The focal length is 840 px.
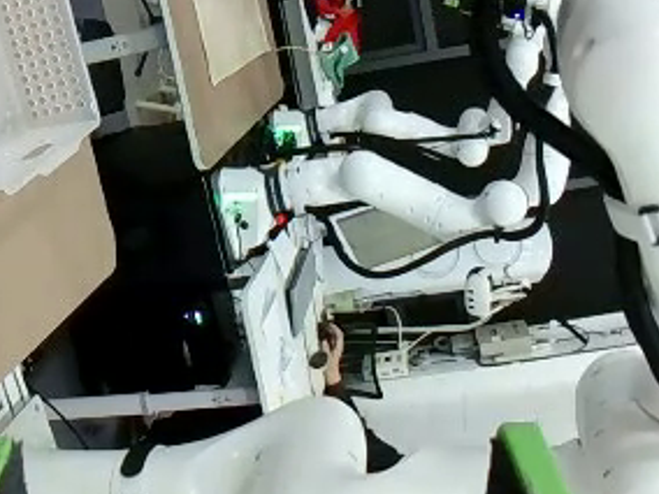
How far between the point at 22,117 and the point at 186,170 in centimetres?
121.5

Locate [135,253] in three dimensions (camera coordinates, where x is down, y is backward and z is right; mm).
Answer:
(18, -1989, -466)

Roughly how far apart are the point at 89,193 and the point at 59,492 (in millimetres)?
326

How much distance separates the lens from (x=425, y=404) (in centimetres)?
465.4

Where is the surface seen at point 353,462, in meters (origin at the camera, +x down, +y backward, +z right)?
(0.202, -0.770, 0.024)

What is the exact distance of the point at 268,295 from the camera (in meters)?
2.074

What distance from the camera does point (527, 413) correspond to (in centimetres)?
438.7

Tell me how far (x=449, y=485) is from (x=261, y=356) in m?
1.259

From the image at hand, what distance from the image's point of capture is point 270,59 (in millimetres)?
2637

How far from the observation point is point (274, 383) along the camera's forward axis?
205.3 cm

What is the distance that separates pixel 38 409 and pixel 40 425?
0.068 feet

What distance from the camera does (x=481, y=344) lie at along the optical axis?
16.336 feet

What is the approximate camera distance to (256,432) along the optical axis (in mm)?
830

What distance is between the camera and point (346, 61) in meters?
4.297

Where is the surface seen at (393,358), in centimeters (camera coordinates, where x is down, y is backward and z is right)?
(66.0, -494.8, 38.2)

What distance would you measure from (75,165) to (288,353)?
4.634ft

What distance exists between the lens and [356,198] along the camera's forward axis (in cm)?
191.0
